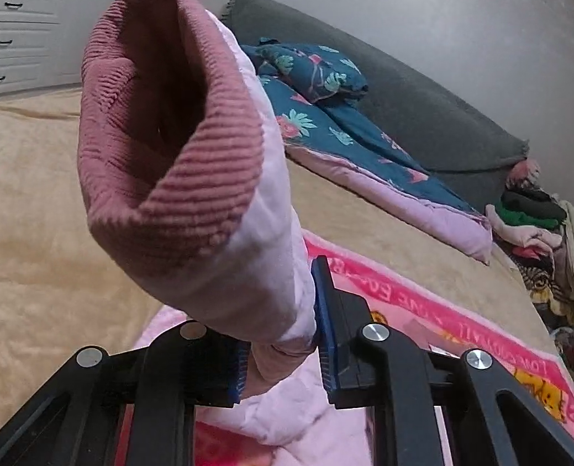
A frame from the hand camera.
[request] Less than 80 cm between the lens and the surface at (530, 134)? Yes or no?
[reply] no
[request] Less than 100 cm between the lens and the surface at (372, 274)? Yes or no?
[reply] yes
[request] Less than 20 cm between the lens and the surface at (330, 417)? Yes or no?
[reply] no
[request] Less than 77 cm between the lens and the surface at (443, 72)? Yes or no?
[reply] no
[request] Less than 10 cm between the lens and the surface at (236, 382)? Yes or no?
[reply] yes
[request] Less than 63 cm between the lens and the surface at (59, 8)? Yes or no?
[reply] no
